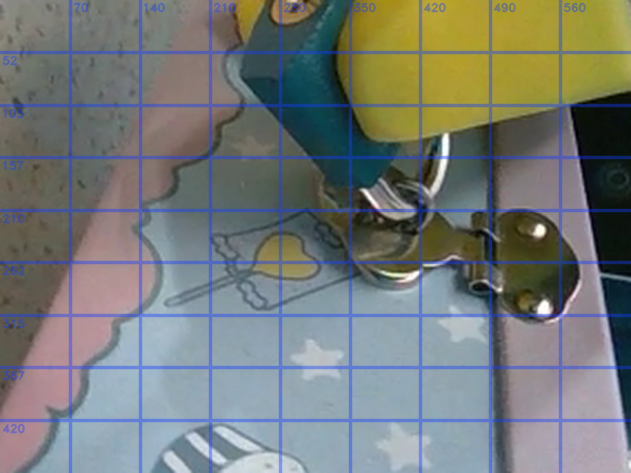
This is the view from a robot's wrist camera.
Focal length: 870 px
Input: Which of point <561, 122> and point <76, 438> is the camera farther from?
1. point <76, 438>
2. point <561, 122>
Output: 2. point <561, 122>
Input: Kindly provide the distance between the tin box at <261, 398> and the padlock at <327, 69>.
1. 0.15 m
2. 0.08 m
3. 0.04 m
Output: 3. 0.04 m
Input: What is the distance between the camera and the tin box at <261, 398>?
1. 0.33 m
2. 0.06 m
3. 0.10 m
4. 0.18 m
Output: 3. 0.10 m
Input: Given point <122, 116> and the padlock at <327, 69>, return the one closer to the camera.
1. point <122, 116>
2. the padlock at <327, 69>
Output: 2. the padlock at <327, 69>
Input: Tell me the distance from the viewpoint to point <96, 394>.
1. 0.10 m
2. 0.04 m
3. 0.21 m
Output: 1. 0.10 m
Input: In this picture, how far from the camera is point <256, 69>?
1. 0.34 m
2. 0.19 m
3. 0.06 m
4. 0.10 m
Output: 4. 0.10 m
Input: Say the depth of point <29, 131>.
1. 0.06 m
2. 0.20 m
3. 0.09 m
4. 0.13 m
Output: 2. 0.20 m
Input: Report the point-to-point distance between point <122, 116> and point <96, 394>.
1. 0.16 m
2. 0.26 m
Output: 1. 0.16 m
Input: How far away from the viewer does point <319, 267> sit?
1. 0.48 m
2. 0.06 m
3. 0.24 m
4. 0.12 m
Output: 4. 0.12 m
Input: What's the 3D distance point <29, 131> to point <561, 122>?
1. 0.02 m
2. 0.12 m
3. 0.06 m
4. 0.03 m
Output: 2. 0.12 m
